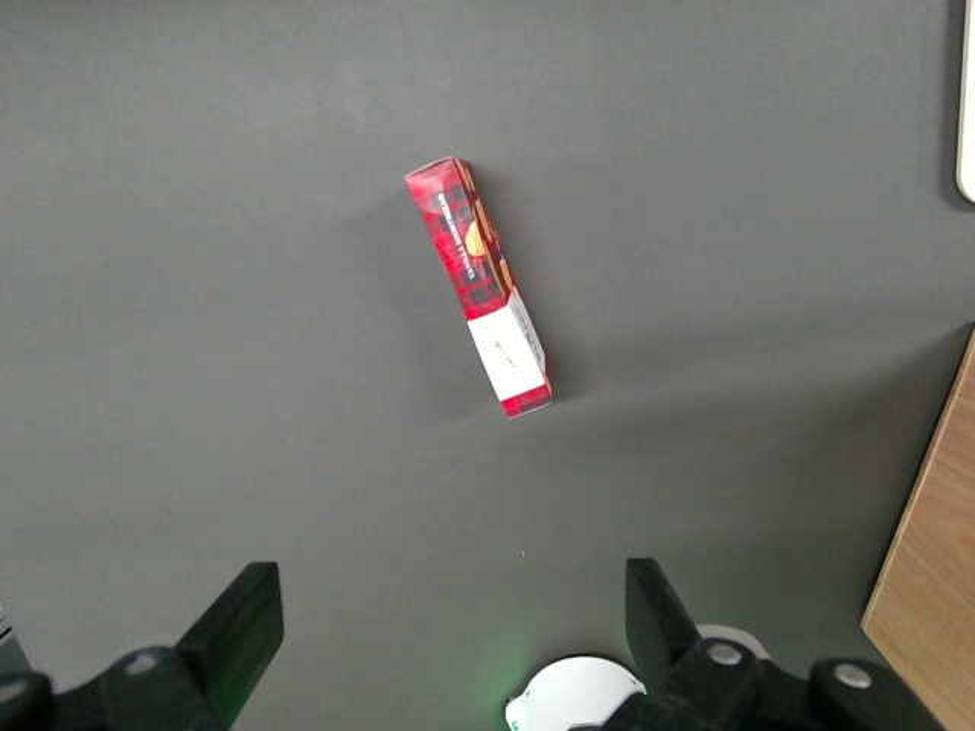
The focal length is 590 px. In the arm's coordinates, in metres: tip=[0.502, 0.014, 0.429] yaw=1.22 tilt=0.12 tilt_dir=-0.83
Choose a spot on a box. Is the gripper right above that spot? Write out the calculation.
Box: pixel (479, 287)
Going straight down, the gripper lands at: (497, 328)
Error right in the image ≈ -0.015 m
Error up in the image ≈ 0.034 m
Image right, in the arm's axes = (cos(yaw), sin(yaw)) = (cos(1.22), sin(1.22)) = (0.344, 0.939)
Image up, in the arm's axes = (-sin(yaw), cos(yaw)) = (-0.939, 0.344)
Move = error right * image right + error up * image up = -0.015 * (0.344, 0.939) + 0.034 * (-0.939, 0.344) = (-0.037, -0.002) m
Target = tip + move = (0.502, 0.014) + (-0.037, -0.002) = (0.465, 0.012) m
Distance to move = sqrt((-0.037)^2 + (-0.002)^2) = 0.037 m
Lined up (within 0.02 m)? 0.037 >= 0.02, so no
